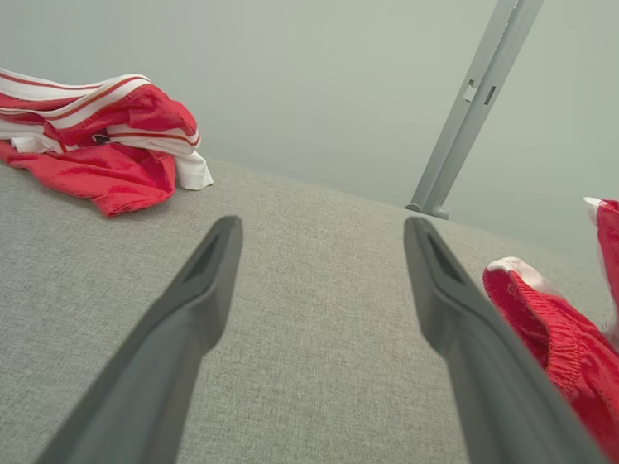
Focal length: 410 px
| farther target (the surface at (x=146, y=246), the surface at (x=114, y=315)) | The surface at (x=146, y=246). |
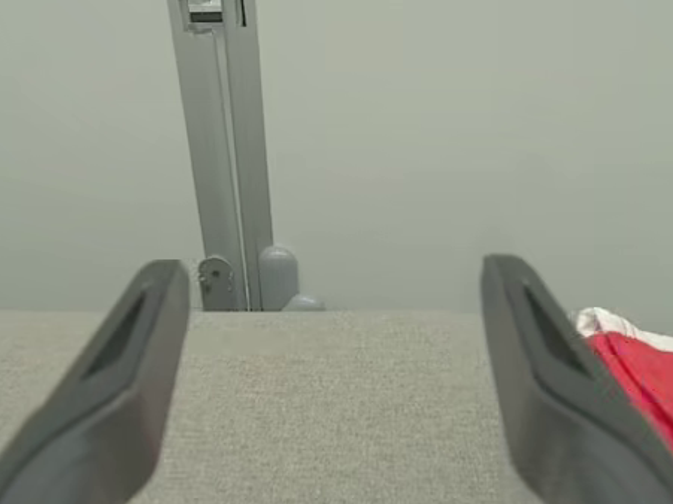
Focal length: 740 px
| farther target (the surface at (x=18, y=66), the surface at (x=345, y=391)) | The surface at (x=18, y=66). |
